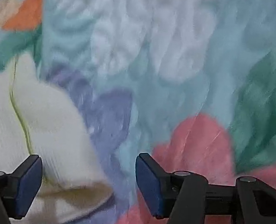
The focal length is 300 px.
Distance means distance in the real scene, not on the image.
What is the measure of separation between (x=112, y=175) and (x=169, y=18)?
0.376 feet

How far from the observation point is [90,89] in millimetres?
238

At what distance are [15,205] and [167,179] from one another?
54mm

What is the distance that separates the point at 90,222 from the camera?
7.22 inches

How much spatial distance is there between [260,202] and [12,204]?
8.0 cm

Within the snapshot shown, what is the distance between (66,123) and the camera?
16.9 centimetres

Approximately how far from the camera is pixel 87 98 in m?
0.236

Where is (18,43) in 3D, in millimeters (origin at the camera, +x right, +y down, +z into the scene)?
(-123, -72, 290)

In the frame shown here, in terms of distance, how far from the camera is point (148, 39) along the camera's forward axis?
8.44 inches

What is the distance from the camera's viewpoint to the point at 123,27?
0.747ft

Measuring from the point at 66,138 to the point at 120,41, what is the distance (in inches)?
3.94

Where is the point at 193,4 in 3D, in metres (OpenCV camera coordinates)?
(0.039, -0.070, 0.187)

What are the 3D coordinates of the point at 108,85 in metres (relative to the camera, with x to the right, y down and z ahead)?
(-0.023, -0.020, 0.232)

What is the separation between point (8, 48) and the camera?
0.287 meters

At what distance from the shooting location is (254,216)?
0.072m

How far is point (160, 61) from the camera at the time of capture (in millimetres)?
205
